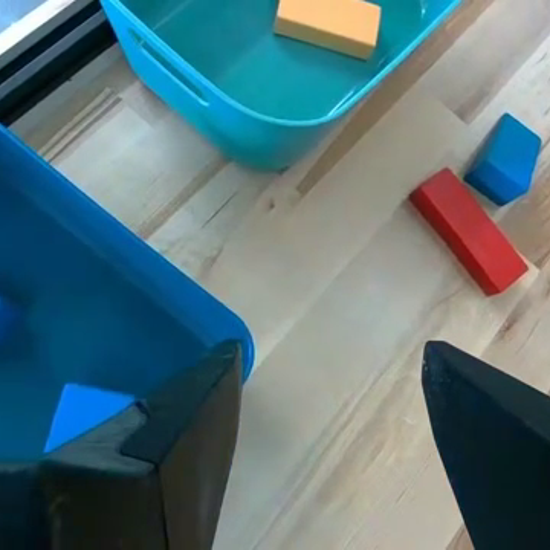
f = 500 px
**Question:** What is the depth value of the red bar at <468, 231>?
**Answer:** 10.9 in.

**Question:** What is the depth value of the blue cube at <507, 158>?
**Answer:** 11.3 in.

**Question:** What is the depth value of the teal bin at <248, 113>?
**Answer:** 7.8 in.

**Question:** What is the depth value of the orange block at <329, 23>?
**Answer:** 11.3 in.

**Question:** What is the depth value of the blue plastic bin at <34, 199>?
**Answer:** 9.8 in.

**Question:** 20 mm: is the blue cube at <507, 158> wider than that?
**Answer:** Yes.

